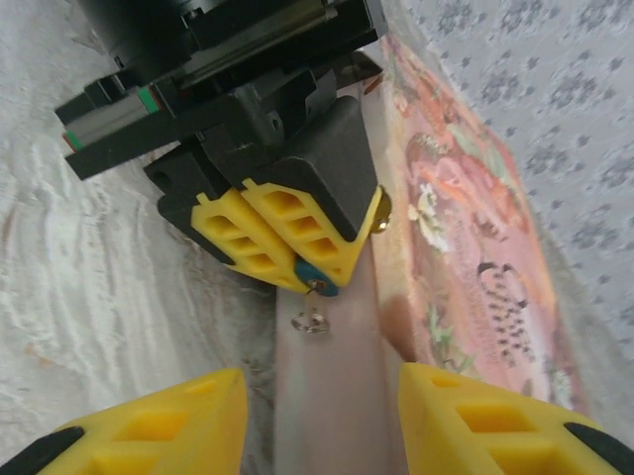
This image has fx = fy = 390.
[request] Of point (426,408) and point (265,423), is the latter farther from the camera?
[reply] Yes.
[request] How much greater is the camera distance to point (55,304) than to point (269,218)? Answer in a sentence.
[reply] Subtracting the depth of point (269,218) from that of point (55,304) gives 0.055 m.
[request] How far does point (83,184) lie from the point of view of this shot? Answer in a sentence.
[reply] The distance between the camera and point (83,184) comes out to 0.202 m.
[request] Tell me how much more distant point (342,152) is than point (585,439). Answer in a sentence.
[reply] The additional distance from the camera to point (342,152), beyond point (585,439), is 0.060 m.
